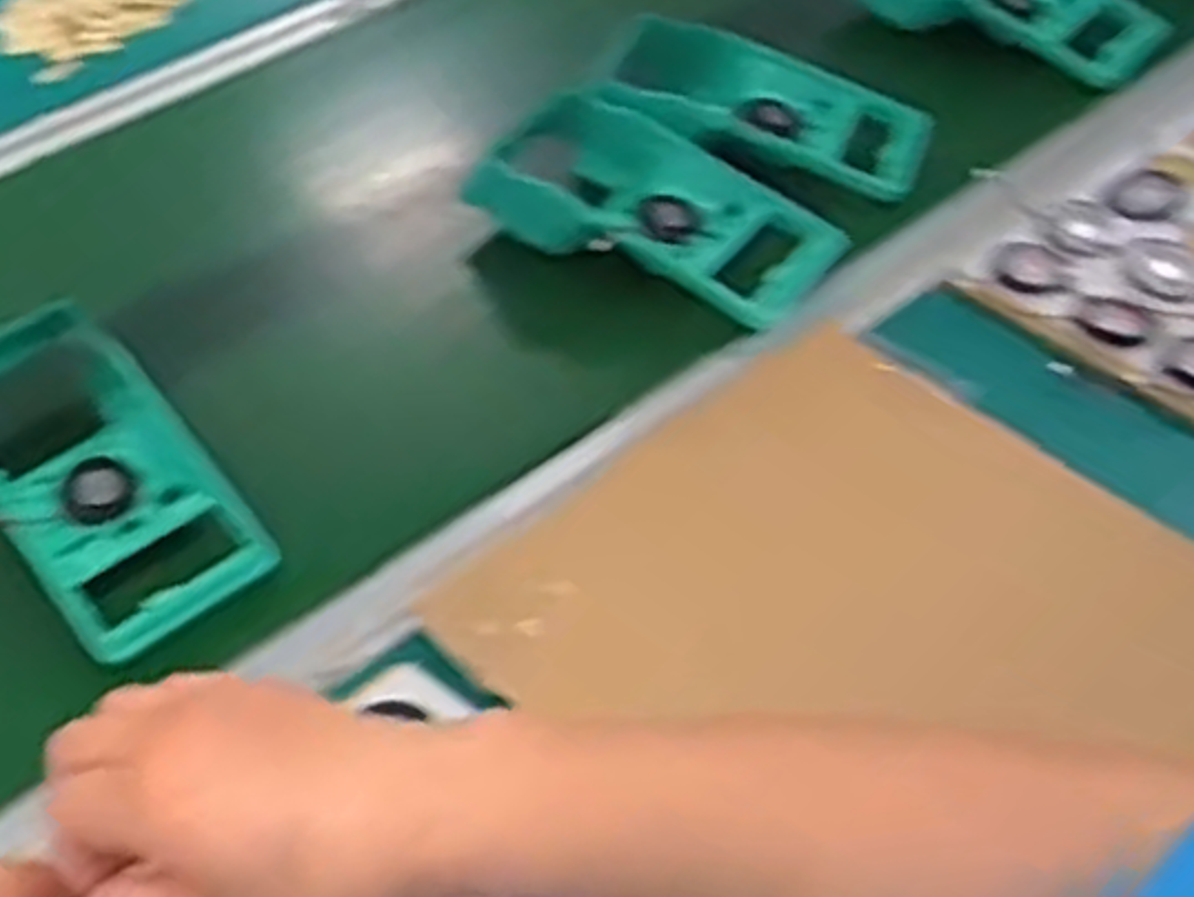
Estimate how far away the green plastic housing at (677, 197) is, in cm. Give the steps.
Opposite edges: (504, 141), (810, 294)
Actual size ≈ 17.5 cm
Size in the image = sqrt((810 - 504)^2 + (294 - 141)^2) = 342 px
Focal length ≈ 1500 px
Depth = focal length * actual size / size in the image = 1500 * 17.5 / 342 = 76.8 cm
